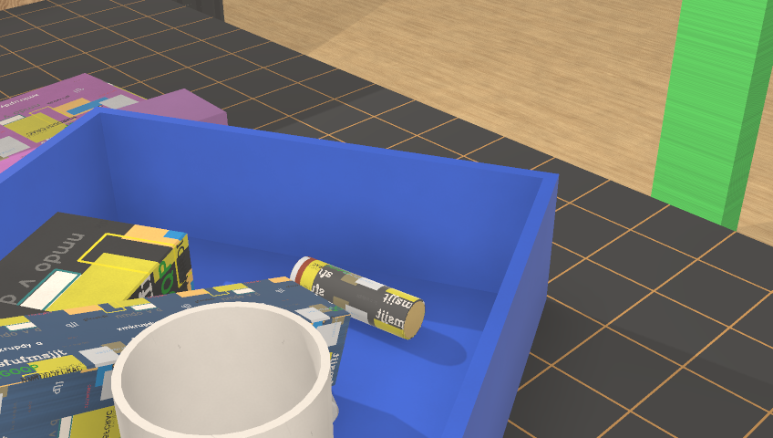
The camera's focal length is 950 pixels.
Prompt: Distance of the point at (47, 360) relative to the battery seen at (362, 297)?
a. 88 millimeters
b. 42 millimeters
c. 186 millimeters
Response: c.

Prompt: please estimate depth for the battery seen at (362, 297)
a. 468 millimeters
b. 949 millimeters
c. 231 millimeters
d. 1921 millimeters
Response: a.

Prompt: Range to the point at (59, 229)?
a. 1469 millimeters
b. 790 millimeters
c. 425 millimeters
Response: c.

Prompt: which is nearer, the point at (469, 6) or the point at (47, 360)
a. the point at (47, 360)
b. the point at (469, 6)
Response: a.

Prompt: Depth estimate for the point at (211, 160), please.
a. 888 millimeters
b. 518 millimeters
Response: b.

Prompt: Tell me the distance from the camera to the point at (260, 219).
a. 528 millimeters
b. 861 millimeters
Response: a.

